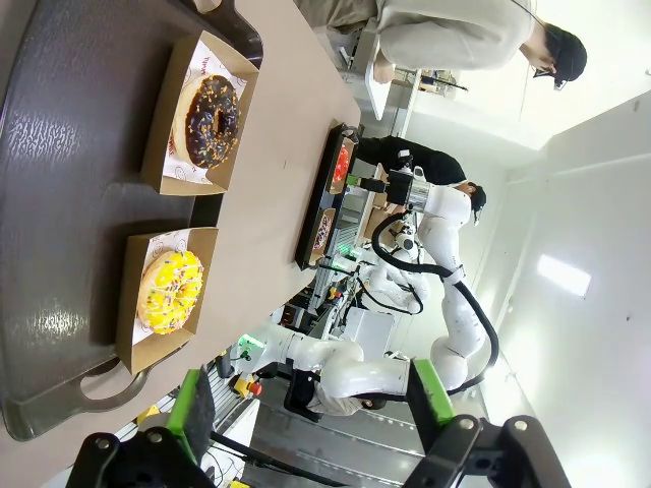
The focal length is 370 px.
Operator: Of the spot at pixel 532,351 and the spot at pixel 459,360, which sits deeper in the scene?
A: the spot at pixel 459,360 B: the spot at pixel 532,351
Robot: B
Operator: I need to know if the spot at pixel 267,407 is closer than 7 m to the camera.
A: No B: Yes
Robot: B
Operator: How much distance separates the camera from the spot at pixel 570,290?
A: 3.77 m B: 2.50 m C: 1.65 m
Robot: B
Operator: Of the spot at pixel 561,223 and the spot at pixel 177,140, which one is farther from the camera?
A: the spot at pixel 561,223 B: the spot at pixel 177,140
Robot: A
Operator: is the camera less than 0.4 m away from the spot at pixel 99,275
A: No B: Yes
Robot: B
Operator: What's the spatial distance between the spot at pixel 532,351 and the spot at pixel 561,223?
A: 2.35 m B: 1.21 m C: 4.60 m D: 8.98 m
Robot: B
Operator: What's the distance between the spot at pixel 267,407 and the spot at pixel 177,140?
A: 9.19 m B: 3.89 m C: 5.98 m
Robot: B
